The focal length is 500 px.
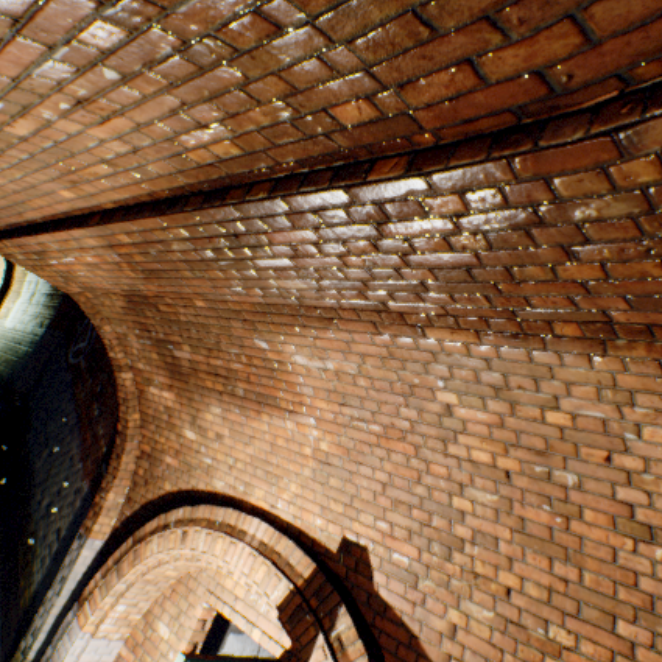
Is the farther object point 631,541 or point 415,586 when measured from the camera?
point 415,586

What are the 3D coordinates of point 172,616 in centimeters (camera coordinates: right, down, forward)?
(-156, 282, 498)

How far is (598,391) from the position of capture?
2.10 meters

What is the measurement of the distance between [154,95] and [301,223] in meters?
0.65

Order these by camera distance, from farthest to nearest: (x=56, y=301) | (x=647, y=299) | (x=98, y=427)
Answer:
(x=56, y=301)
(x=98, y=427)
(x=647, y=299)

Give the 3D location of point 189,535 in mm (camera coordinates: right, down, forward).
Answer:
(-1303, 1895, 4671)

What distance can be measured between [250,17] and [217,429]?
168 inches

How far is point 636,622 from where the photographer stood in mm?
2355

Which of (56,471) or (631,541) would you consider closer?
(631,541)

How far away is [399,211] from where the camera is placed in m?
1.60

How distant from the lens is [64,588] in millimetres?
5644

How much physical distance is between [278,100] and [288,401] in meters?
2.80

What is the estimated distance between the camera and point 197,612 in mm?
4770

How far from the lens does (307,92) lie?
1.35 m

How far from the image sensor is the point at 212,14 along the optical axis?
1083 mm

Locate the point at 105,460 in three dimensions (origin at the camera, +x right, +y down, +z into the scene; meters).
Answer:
(-2.99, 1.73, 6.79)

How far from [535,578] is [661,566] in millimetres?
695

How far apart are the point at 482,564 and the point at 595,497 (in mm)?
914

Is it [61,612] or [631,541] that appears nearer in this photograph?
[631,541]

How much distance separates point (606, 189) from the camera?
116 centimetres

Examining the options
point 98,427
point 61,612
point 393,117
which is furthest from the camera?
point 98,427

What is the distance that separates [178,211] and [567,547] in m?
2.60

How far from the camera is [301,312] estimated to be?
123 inches
